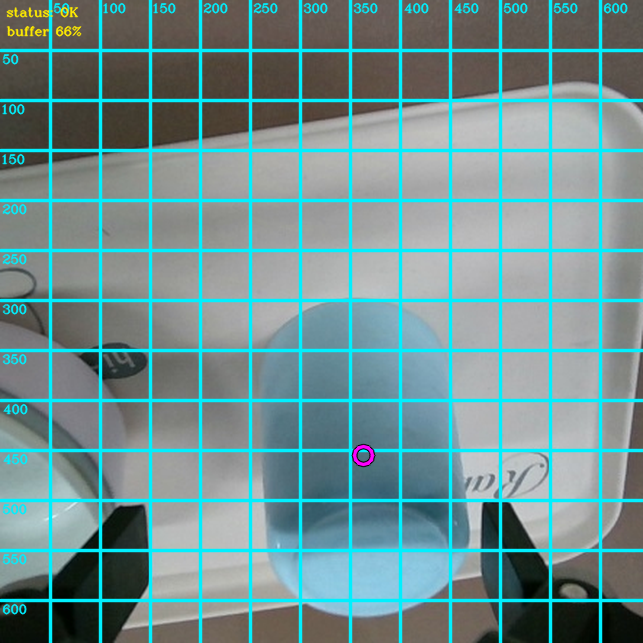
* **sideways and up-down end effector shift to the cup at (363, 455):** 1.3 centimetres to the right and 2.3 centimetres up.
